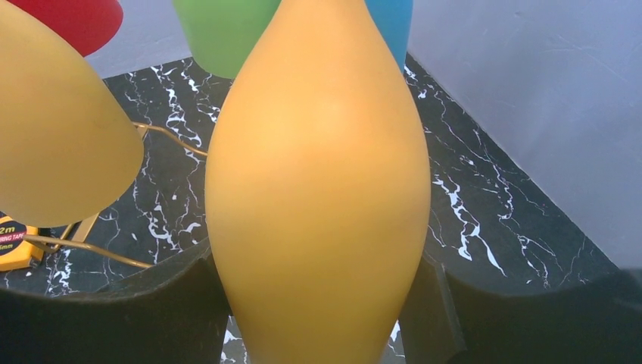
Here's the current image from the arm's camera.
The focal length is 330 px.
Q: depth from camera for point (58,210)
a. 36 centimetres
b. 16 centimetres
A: b
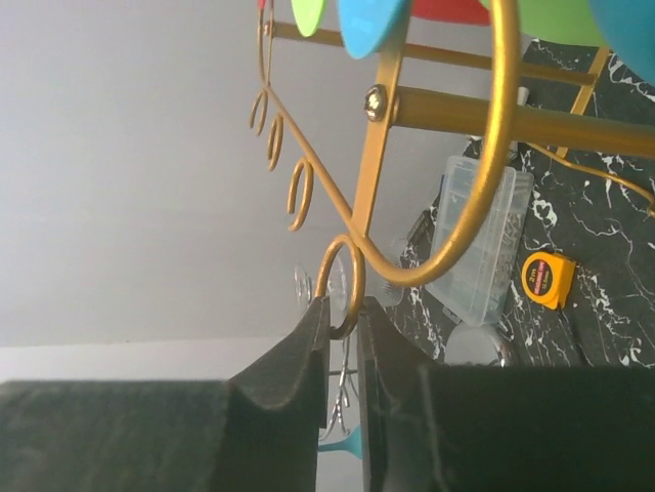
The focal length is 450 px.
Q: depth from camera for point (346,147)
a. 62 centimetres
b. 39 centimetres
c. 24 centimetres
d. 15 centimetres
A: a
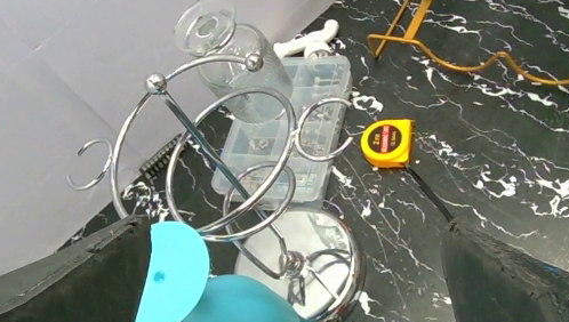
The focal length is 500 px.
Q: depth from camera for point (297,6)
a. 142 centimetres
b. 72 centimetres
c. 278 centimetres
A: b
